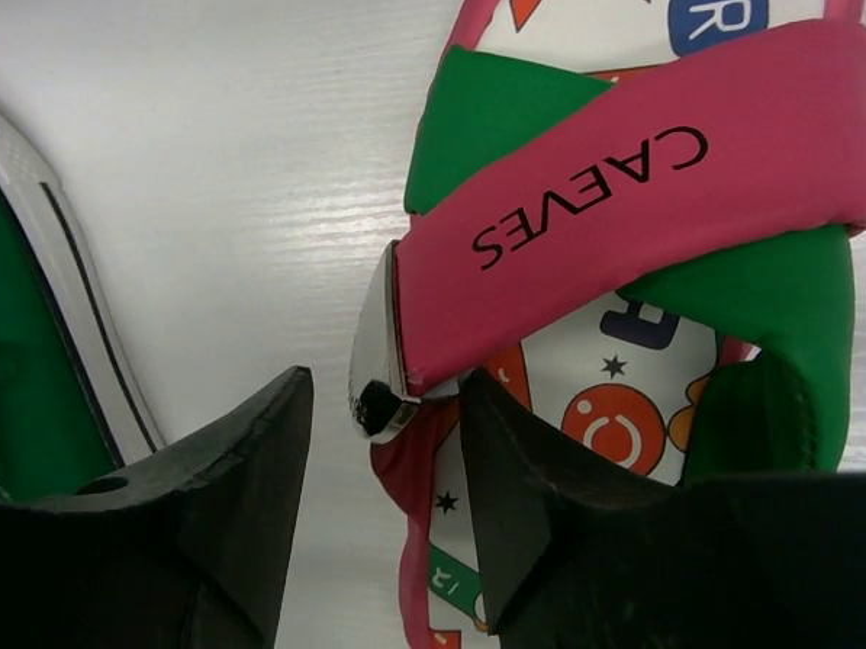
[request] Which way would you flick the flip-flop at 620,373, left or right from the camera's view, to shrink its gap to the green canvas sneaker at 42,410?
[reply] left
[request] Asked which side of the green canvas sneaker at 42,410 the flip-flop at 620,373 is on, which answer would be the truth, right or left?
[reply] right
